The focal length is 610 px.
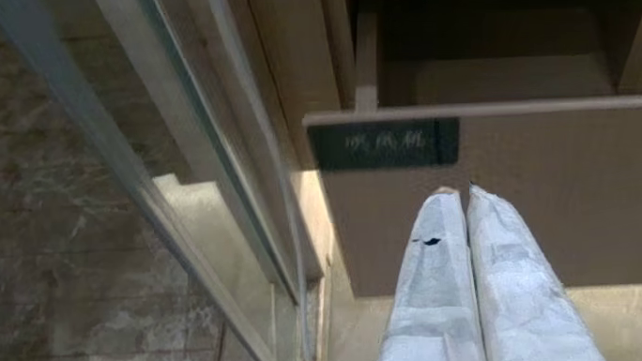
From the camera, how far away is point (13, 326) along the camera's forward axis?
0.86 metres

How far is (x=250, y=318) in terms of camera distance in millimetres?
569

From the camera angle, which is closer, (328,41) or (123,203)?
(328,41)

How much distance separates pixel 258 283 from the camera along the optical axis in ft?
2.04

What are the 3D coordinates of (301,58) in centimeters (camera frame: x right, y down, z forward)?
(-1.5, -10.9, 58.2)

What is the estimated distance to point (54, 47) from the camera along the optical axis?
30.8 cm

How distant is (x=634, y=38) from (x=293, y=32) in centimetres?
31.1

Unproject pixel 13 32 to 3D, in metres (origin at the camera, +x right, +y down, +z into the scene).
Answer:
(-0.127, -0.061, 0.287)

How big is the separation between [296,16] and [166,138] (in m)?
0.17

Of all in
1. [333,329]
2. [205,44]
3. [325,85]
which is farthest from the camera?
[333,329]

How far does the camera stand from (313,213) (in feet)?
2.41

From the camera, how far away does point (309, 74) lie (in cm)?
59.6

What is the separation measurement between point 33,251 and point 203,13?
1.937ft

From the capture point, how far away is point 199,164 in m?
0.50

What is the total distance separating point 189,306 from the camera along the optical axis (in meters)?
0.84

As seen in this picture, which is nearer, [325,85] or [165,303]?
[325,85]

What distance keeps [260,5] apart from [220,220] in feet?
0.60
